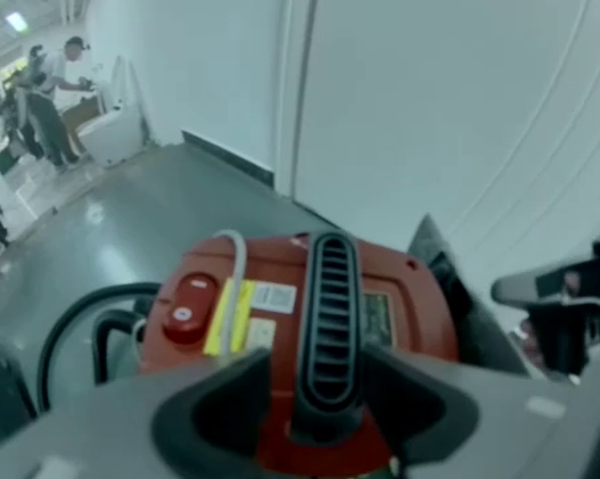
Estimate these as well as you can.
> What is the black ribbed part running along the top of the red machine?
A carrying handle
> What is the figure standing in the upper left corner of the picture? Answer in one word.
Person
> Tell me the distance between the camera and the red vacuum cleaner seen at (413, 309).
about 13.5 centimetres
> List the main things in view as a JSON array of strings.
["red machine", "black handle", "yellow label", "black hose or cable", "gripper", "person", "floor", "wall"]
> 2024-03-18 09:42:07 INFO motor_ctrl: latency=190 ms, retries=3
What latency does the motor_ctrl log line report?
The log line reports a latency of 190 ms.
